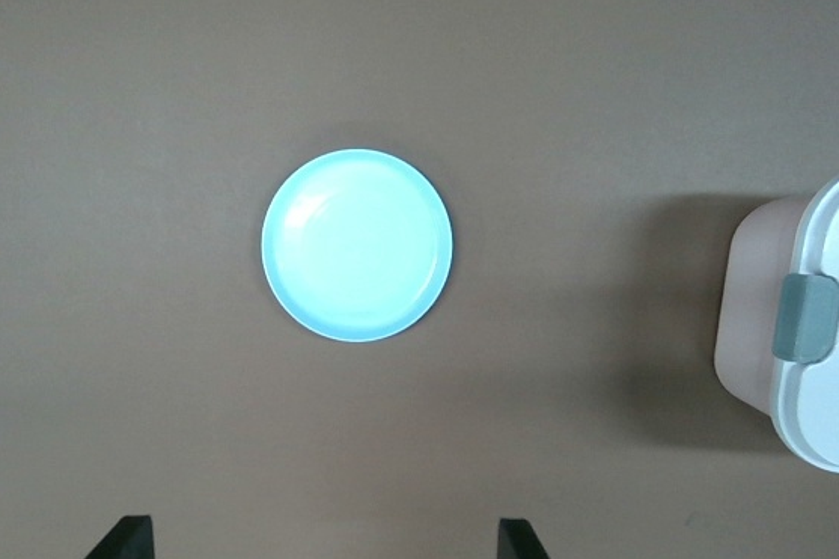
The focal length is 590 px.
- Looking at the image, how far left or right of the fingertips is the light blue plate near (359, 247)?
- To line the gripper up with the light blue plate, it needs to move 0.7 cm right.
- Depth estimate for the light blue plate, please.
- Along the camera's viewing axis, the light blue plate is 57.8 cm out.
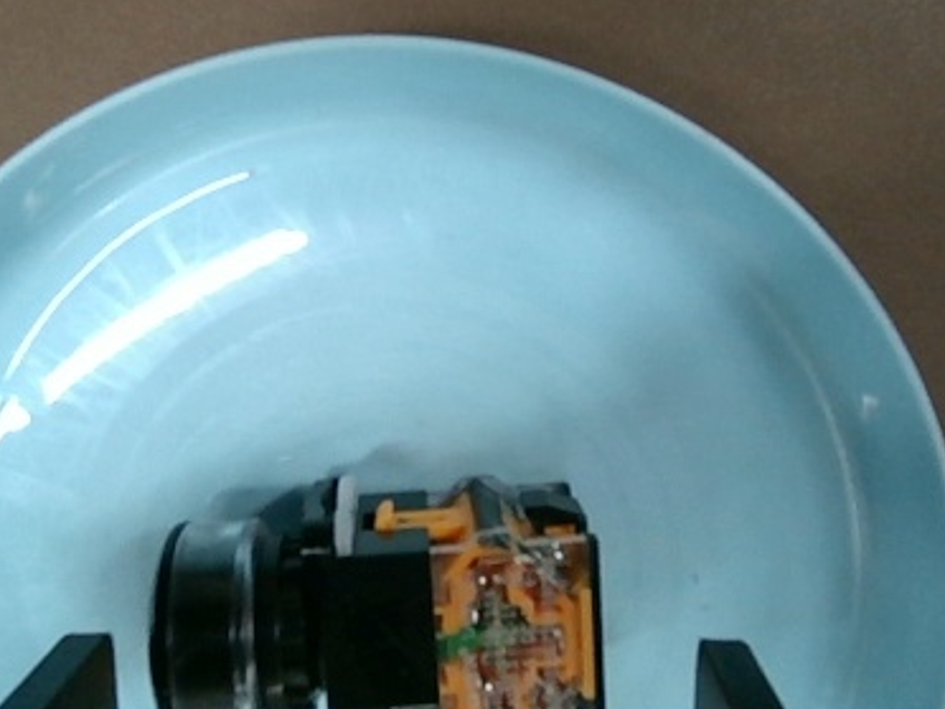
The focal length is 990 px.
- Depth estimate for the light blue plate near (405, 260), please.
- Along the camera's viewing axis, the light blue plate is 16.0 cm out.
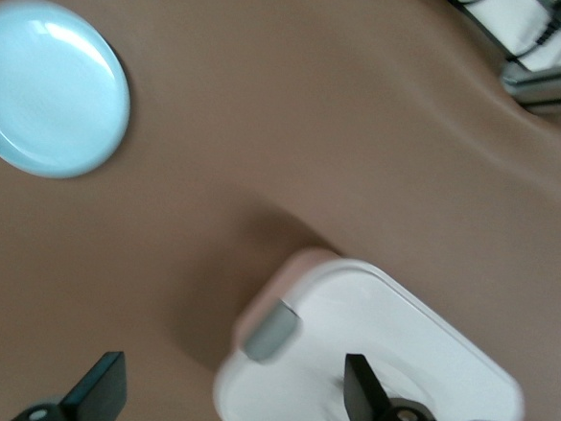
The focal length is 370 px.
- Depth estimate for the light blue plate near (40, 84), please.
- Along the camera's viewing axis, the light blue plate is 43.2 cm out.
